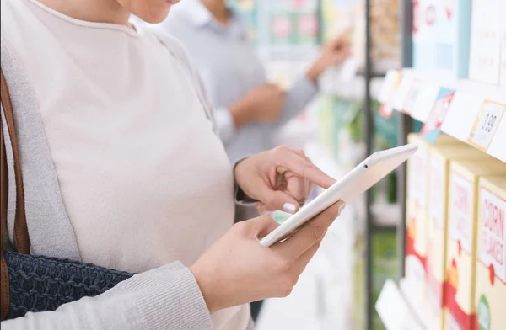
| the cardboard box seen at (418, 211) measured length | 0.3 metres |
| the cardboard box seen at (418, 211) to the paper tag on shelf seen at (437, 114) dist | 0.3 metres |
| closer to viewer the cardboard box seen at (418, 211) vs the white tablet seen at (344, 188) | the white tablet |
